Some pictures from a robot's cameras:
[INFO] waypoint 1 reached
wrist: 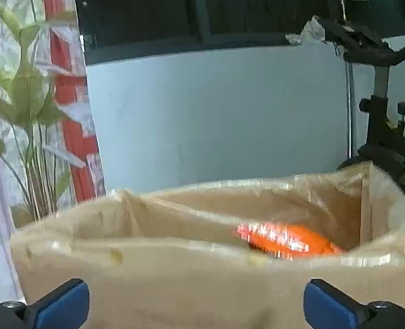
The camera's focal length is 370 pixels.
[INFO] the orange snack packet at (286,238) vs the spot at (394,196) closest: the spot at (394,196)
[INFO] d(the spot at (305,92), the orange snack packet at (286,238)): 1.32 m
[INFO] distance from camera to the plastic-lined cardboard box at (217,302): 0.21 m
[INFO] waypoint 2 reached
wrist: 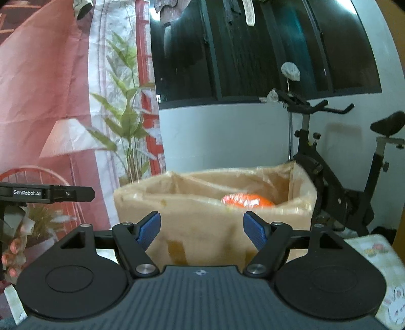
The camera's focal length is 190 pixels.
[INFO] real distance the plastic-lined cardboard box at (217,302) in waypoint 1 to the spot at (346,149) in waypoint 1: 1.57 m
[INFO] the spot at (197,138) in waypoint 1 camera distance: 1.35 m
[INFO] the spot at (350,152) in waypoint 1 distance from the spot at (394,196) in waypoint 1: 1.44 m
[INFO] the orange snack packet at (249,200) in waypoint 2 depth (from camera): 0.31 m
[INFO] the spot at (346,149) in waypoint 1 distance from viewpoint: 1.63 m
